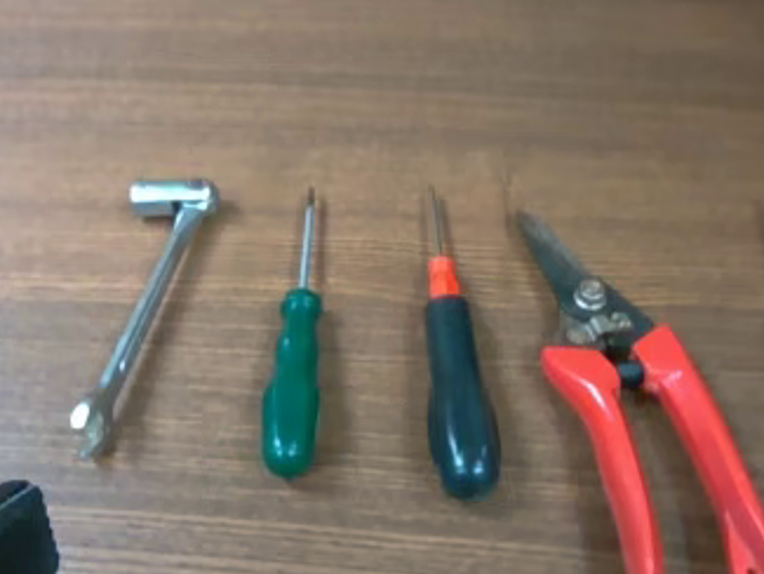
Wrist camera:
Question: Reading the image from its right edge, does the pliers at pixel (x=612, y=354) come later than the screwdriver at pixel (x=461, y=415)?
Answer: no

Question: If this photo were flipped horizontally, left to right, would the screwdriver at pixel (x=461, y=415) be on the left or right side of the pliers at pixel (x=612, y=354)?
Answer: right

